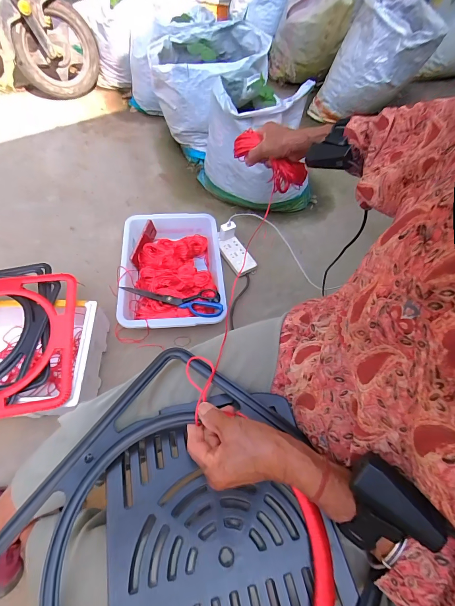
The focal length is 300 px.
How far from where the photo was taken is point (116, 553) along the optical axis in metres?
0.30

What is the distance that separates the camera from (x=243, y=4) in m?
1.61

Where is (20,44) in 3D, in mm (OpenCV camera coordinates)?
(-960, -1198, 1306)

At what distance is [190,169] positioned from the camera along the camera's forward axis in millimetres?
1308

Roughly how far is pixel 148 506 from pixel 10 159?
4.970ft

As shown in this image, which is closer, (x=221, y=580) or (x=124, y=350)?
(x=221, y=580)

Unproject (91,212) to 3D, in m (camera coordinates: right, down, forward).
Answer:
(-0.520, -0.347, 1.106)

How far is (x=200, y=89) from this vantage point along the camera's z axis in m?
1.08

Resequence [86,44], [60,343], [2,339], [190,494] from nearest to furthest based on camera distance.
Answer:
1. [190,494]
2. [60,343]
3. [2,339]
4. [86,44]

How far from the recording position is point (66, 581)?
0.30 m

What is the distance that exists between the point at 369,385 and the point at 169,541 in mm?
263

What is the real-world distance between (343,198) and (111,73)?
1.39 m

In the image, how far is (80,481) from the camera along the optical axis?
313 mm

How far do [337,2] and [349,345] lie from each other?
1804mm

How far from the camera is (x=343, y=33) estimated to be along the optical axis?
4.920 feet

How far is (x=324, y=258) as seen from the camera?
42.41 inches

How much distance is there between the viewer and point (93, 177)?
4.002 feet

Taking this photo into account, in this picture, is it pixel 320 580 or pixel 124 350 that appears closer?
pixel 320 580

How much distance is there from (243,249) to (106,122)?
105.8cm

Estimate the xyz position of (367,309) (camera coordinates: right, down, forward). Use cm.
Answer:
(13.0, 0.5, 28.1)

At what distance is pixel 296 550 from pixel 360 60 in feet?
5.80

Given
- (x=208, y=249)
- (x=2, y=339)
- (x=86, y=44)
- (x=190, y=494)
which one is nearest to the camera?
(x=190, y=494)

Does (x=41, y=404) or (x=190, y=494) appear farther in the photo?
(x=41, y=404)
